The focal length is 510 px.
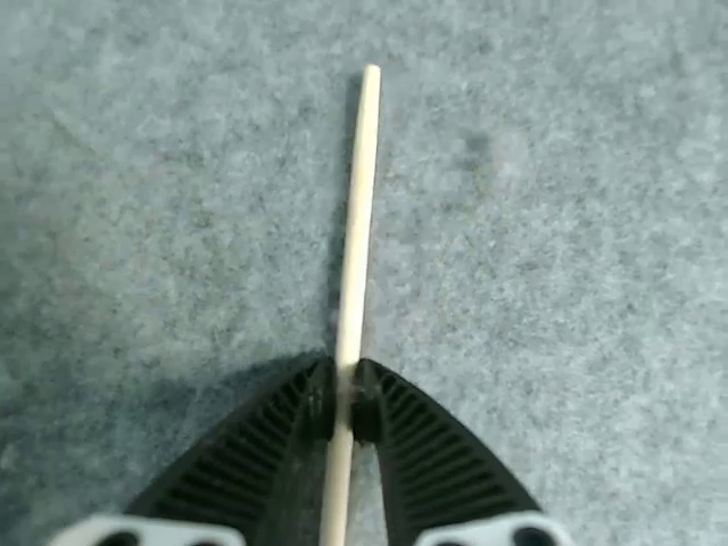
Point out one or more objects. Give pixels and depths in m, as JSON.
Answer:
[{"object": "grey carpet", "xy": [569, 171], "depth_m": 0.135}, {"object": "single wooden chopstick", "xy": [361, 193], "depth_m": 0.124}]

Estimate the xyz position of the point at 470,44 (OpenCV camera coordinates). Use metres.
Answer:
(0.025, -0.061, 0.137)

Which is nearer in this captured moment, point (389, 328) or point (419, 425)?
point (419, 425)

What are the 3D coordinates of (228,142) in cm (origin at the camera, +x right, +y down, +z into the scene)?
(-3.7, -3.2, 12.6)

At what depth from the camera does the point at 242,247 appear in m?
0.123

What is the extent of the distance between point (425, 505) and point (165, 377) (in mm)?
67

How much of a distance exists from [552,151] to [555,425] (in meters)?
0.070

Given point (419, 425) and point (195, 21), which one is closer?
point (419, 425)

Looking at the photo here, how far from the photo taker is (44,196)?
0.393ft

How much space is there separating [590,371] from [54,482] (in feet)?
0.411

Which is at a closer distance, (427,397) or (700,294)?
(427,397)

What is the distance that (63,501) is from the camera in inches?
4.35

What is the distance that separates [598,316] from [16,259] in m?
0.139

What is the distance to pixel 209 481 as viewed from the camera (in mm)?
84

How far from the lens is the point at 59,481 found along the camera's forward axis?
111 millimetres

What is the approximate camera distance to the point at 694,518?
0.406ft

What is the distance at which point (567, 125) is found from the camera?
0.448 ft

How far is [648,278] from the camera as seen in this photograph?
0.434 feet
